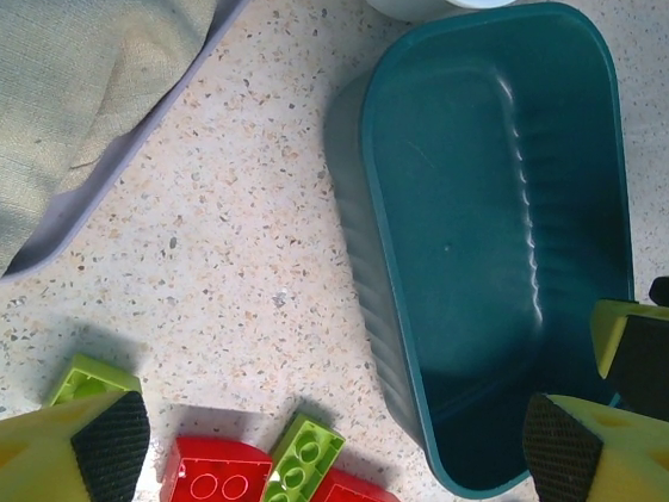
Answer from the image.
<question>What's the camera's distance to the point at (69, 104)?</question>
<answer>16.7 cm</answer>
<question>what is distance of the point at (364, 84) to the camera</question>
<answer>19.6 cm</answer>
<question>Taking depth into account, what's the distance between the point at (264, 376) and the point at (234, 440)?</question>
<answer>3.8 cm</answer>
